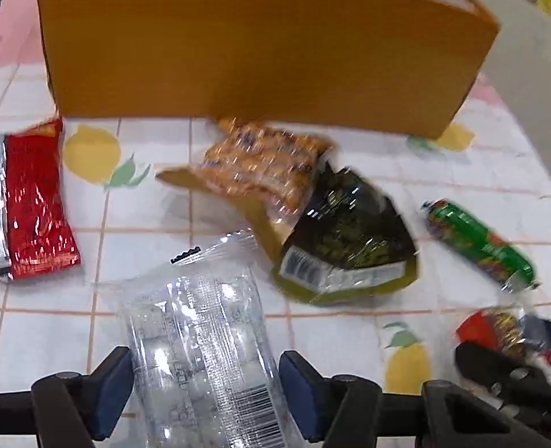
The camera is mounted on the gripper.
<question>Do you think the spot at 50,229 or the spot at 141,133 is closer to the camera?</question>
<answer>the spot at 50,229</answer>
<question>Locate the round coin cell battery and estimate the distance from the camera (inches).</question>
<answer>I don't see any round coin cell battery in this image.</answer>
